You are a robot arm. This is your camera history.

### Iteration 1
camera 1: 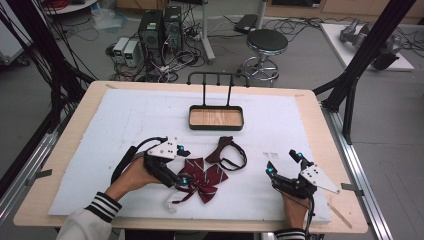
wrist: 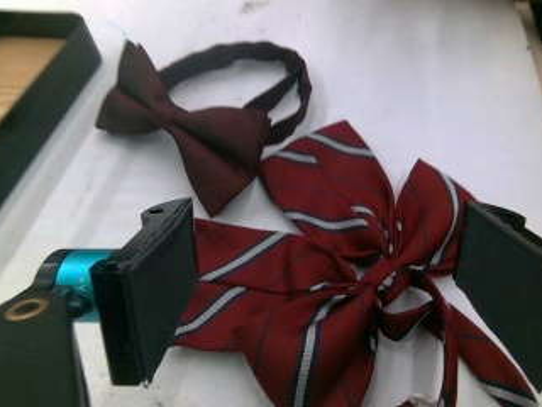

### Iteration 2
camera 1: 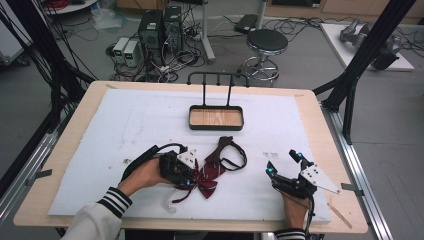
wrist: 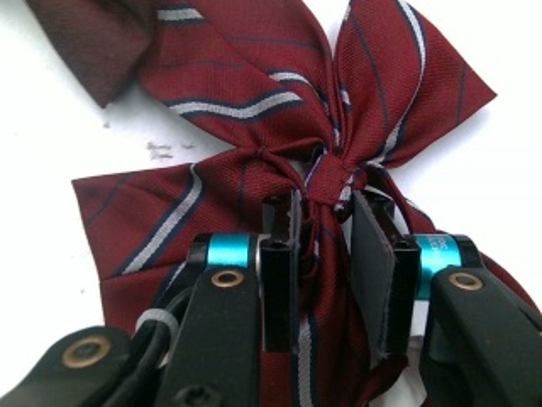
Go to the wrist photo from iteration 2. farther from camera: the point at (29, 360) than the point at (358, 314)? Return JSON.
{"answer": true}
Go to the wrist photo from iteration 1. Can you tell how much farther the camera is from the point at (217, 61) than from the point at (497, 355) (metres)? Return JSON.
{"answer_m": 0.114}
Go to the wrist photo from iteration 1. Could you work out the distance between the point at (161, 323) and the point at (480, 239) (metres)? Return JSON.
{"answer_m": 0.077}
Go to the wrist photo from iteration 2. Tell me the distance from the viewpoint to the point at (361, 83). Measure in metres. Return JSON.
{"answer_m": 0.098}
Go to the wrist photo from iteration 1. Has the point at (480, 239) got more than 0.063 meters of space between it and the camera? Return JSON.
{"answer": true}
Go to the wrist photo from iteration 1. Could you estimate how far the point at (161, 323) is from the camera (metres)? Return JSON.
{"answer_m": 0.080}
